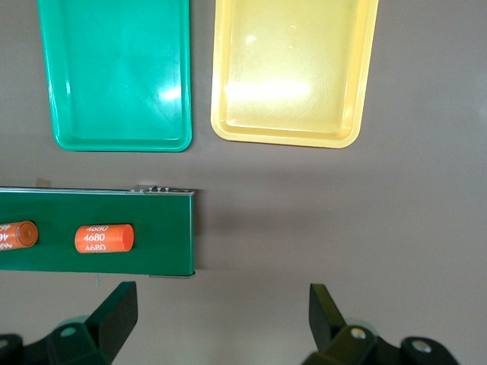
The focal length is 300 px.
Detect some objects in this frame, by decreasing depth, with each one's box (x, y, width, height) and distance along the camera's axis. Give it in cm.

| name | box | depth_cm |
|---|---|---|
| green plastic tray | [37, 0, 155, 152] | 52.9 |
| yellow plastic tray | [212, 0, 166, 148] | 52.5 |
| green plastic tray | [0, 188, 194, 89] | 51.6 |
| orange cylinder | [0, 221, 38, 29] | 49.4 |
| orange cylinder | [75, 224, 59, 29] | 49.2 |

